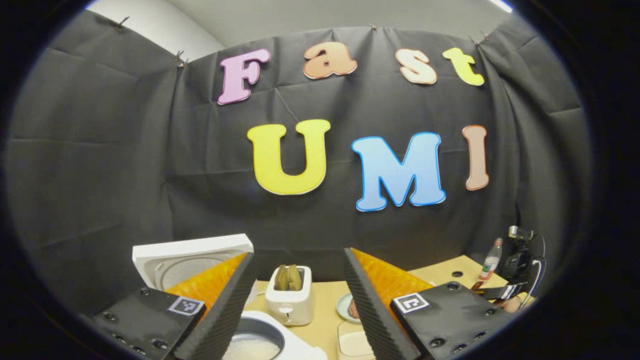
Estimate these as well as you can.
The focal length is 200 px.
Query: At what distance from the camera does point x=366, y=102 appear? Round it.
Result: approx. 72 cm
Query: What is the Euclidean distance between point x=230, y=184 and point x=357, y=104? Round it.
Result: approx. 65 cm
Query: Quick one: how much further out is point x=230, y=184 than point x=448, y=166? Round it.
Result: approx. 12 cm
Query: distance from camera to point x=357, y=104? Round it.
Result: approx. 73 cm
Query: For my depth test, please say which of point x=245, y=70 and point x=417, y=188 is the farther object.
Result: point x=245, y=70
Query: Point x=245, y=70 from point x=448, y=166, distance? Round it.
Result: approx. 107 cm
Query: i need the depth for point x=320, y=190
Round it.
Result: approx. 75 cm
